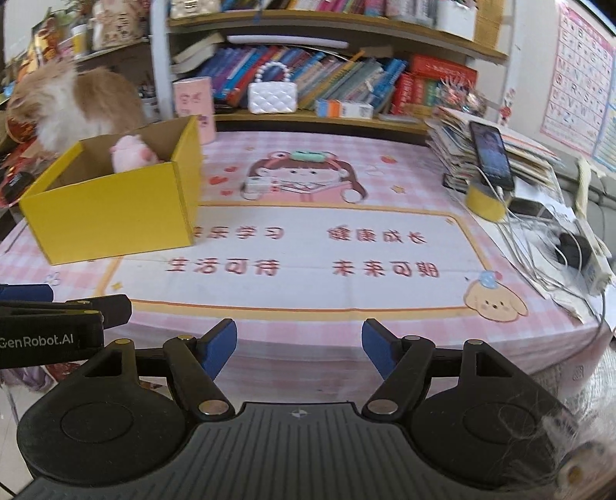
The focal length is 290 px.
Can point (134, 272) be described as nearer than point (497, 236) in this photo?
Yes

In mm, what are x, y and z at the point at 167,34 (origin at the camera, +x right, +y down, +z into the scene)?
(-339, -575, 520)

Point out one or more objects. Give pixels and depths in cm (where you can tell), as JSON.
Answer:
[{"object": "yellow tape roll", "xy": [485, 200], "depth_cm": 41.5}, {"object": "power strip", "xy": [593, 254]}, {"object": "white handbag", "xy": [272, 96], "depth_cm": 65.7}, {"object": "pink plush toy", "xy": [133, 156], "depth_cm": 37.3}, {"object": "yellow cardboard box", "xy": [108, 212], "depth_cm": 28.6}, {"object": "phone", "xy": [491, 154], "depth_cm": 42.8}]

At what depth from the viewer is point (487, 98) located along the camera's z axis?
2.097ft

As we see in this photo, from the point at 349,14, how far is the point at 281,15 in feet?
0.535

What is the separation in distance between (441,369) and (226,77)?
0.835 metres

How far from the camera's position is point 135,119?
55.6 cm

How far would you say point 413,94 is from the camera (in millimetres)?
712

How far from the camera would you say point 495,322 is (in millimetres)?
273

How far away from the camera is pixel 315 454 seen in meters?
0.043

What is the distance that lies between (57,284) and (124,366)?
0.356m

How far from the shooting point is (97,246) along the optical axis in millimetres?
312

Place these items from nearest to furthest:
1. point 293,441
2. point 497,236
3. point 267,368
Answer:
point 293,441 → point 267,368 → point 497,236

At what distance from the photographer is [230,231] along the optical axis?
37.8cm

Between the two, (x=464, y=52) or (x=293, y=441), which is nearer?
(x=293, y=441)

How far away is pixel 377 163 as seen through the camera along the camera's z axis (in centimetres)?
56.9

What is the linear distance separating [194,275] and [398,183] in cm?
39.2

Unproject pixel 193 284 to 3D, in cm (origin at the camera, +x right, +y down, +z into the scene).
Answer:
(-11.7, 3.2, 30.6)
